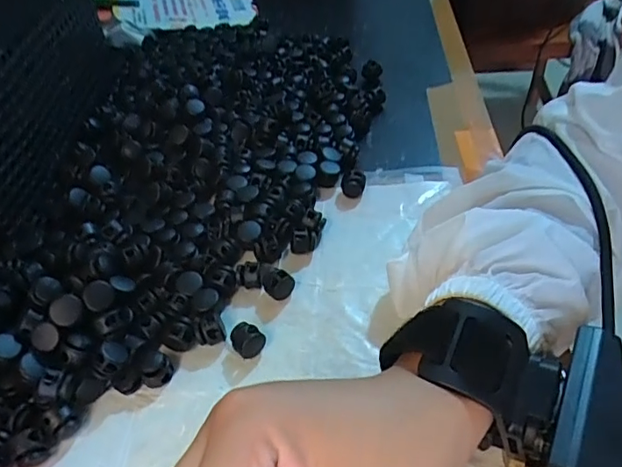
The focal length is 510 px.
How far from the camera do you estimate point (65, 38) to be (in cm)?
42.4

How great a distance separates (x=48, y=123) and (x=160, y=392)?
9.68 inches

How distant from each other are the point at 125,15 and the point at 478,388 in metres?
0.556

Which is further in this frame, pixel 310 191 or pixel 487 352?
pixel 310 191

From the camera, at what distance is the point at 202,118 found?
0.417 metres

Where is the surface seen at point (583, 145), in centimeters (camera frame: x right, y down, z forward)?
(14.6, -4.7, 27.5)

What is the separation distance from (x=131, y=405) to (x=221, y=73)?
0.320 metres

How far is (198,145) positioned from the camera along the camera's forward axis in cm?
38.2

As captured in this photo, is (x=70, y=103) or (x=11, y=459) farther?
(x=70, y=103)

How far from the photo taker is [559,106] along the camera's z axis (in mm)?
309

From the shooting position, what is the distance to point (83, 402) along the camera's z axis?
0.266 m

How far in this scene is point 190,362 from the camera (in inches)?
11.18

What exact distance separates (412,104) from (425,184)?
0.146m

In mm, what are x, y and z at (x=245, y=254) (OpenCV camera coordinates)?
(-43, 14, 339)

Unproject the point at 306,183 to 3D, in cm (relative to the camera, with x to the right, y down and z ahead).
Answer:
(-0.3, -3.5, 35.9)

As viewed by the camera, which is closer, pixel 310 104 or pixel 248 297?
pixel 248 297

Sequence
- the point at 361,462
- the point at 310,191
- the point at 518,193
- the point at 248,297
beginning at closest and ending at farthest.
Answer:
the point at 361,462
the point at 518,193
the point at 248,297
the point at 310,191

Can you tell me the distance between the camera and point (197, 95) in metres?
0.438

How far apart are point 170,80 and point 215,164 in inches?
6.34

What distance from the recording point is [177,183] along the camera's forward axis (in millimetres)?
367

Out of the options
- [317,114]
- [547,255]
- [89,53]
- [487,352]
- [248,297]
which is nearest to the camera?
[487,352]

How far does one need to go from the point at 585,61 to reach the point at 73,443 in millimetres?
1150

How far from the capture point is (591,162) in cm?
27.1
